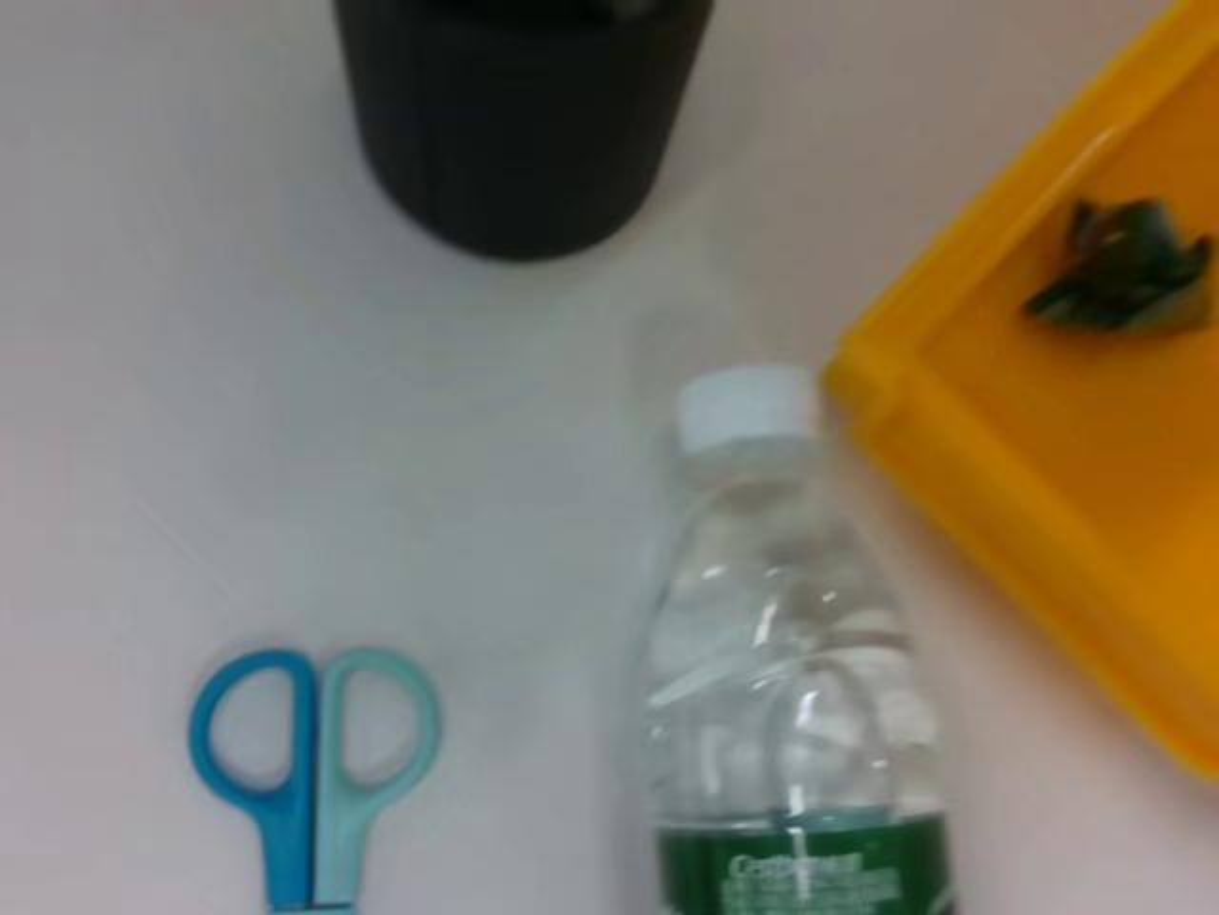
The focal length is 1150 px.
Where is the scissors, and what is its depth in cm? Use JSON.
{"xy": [315, 818], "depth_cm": 25.5}
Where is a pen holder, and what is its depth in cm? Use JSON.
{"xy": [515, 119], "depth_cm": 22.2}
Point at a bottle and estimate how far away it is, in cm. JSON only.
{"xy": [797, 801], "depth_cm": 22.6}
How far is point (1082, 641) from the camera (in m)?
0.266
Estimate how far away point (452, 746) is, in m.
0.265
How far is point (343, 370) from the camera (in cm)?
28.3
